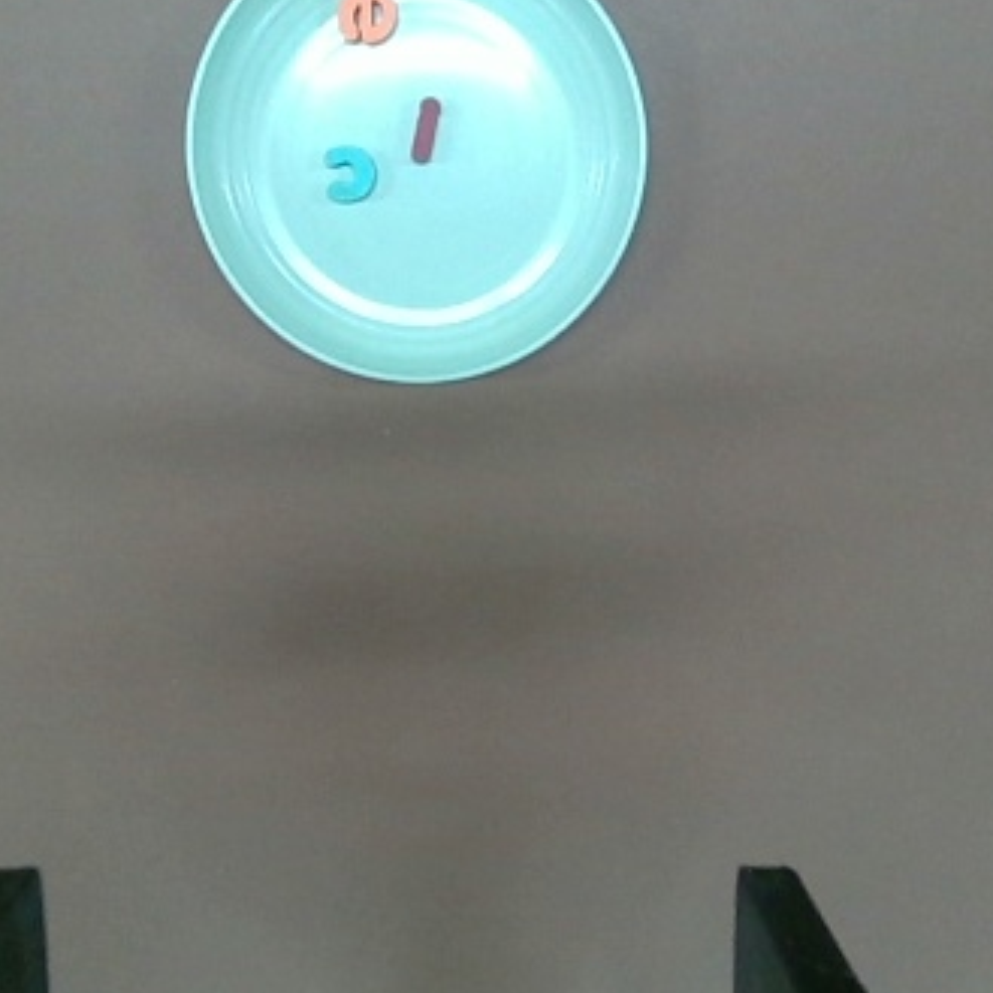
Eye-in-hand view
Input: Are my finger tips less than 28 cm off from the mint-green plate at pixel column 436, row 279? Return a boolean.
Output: False
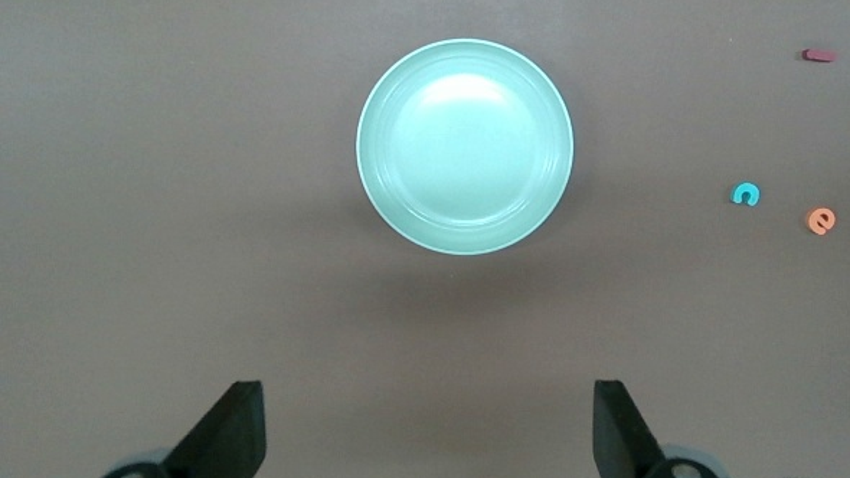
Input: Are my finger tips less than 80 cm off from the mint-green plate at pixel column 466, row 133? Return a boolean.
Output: True
